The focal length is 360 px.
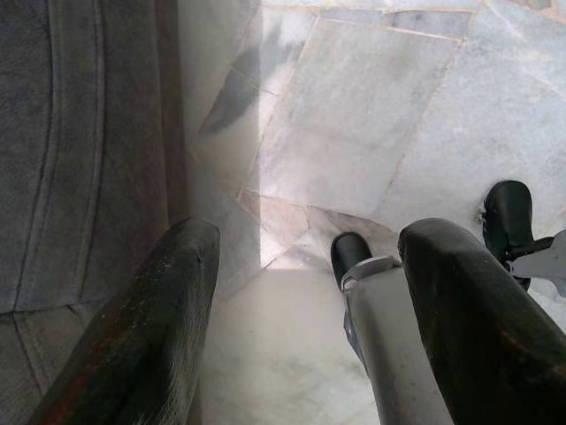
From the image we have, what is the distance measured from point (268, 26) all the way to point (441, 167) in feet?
1.275

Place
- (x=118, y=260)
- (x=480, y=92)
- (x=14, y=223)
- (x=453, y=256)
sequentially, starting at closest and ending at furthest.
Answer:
(x=453, y=256) → (x=14, y=223) → (x=118, y=260) → (x=480, y=92)

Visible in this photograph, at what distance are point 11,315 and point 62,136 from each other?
0.448ft

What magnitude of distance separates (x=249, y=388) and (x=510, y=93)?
27.37 inches

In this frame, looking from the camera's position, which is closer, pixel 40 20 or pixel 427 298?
pixel 427 298

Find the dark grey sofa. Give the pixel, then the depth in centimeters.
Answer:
[80, 150], 28.0 centimeters

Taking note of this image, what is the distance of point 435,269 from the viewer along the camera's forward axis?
0.080 m

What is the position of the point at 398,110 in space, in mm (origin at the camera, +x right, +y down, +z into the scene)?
(189, -172, 611)

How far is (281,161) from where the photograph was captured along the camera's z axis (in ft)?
2.113

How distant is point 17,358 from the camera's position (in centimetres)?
26.2

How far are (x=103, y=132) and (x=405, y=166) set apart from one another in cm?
47.7

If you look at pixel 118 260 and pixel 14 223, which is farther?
pixel 118 260

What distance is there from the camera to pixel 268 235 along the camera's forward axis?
657 millimetres

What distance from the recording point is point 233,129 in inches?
25.64

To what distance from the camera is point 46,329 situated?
10.69 inches

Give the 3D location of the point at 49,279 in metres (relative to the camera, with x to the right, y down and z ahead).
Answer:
(-0.179, 0.051, 0.270)

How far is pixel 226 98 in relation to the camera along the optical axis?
64.9cm

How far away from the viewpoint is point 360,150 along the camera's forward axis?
24.57 inches
